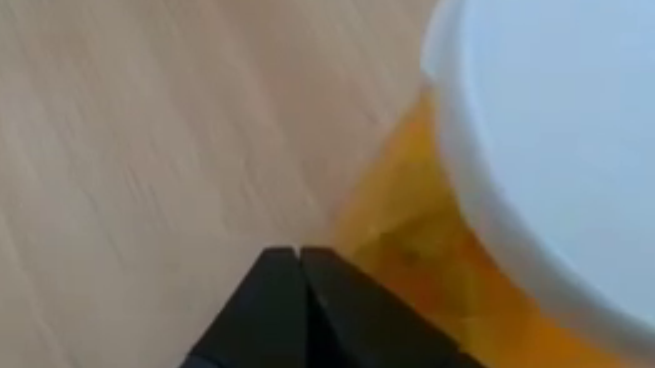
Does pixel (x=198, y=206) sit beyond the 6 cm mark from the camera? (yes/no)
yes
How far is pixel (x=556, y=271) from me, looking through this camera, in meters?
0.072
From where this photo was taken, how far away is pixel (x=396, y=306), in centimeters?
8.9
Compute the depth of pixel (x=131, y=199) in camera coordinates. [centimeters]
12.4
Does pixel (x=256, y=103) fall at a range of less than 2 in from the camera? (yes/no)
no
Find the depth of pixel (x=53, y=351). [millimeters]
113
